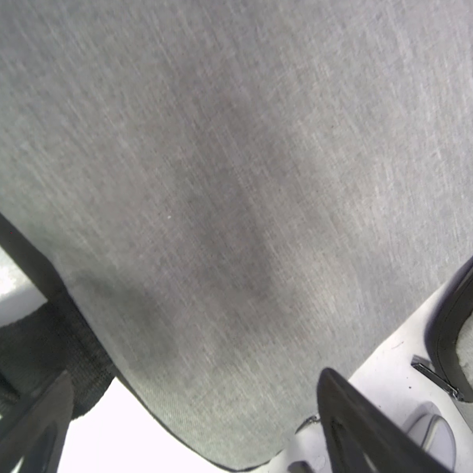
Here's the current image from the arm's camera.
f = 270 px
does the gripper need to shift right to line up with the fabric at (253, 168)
Yes

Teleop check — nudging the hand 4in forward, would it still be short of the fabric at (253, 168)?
No

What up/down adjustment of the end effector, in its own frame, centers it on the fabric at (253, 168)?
Up 2.3in

